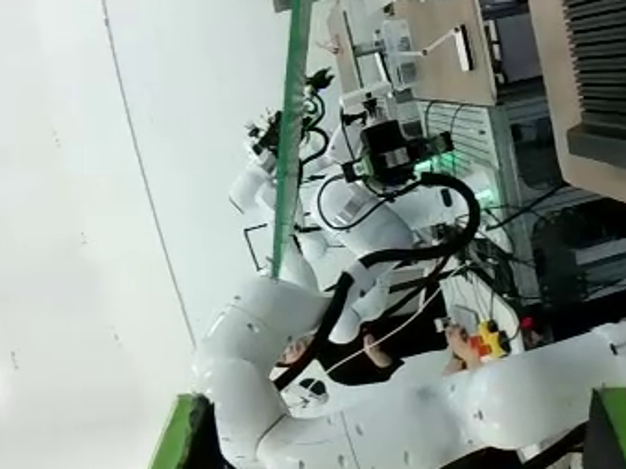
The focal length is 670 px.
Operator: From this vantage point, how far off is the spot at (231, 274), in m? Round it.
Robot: Approximately 5.41 meters.
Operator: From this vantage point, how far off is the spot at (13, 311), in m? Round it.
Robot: Approximately 5.25 meters.
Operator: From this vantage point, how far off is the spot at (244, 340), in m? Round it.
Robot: Approximately 0.88 meters.
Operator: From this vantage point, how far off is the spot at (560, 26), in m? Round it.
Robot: Approximately 0.80 meters.
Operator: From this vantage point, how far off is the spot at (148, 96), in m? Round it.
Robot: Approximately 4.93 meters.
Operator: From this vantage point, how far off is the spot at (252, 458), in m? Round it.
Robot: Approximately 0.80 meters.
